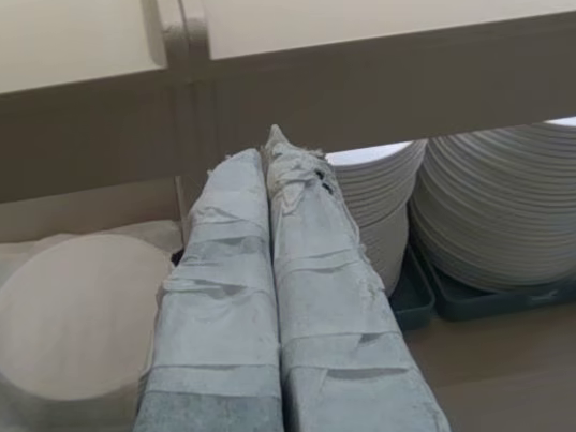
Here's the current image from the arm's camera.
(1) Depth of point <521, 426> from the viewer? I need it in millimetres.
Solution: 937 millimetres
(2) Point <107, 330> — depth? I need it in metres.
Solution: 0.783 metres
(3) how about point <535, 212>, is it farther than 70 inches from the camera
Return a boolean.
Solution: false
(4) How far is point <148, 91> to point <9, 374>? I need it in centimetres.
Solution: 45.2 centimetres
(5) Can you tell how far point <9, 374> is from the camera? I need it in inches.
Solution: 29.2 inches
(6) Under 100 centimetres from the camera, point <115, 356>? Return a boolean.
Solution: true
